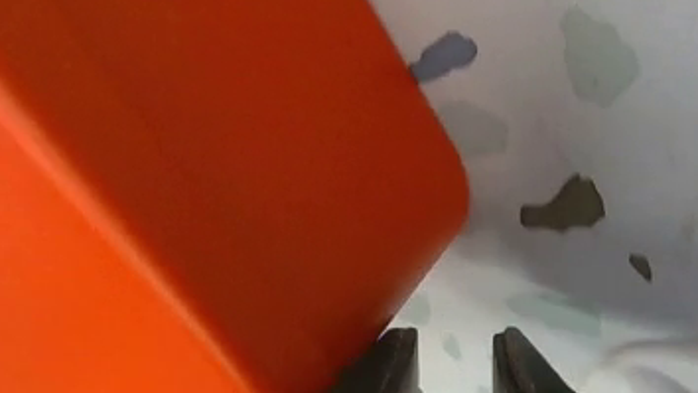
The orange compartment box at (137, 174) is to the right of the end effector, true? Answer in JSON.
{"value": false}

